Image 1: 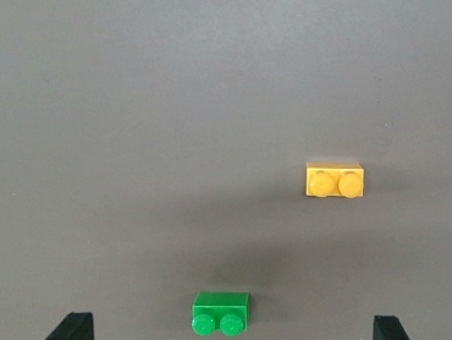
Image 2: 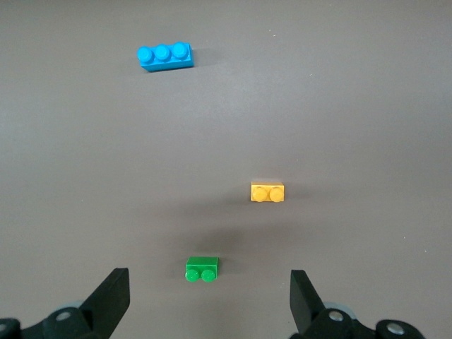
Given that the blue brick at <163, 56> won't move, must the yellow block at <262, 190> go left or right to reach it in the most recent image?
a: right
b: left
b

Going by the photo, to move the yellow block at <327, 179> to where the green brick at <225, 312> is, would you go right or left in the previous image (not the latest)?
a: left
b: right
a

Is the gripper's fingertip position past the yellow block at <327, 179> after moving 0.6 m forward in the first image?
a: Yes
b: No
a

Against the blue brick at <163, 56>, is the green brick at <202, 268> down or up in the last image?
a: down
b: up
a

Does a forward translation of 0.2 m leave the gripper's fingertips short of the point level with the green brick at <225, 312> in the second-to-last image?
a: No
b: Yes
b

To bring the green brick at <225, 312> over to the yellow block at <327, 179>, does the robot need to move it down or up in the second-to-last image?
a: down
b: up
b

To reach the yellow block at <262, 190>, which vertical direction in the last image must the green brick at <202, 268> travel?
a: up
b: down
a

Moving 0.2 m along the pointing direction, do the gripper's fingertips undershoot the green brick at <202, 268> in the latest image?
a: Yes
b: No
a

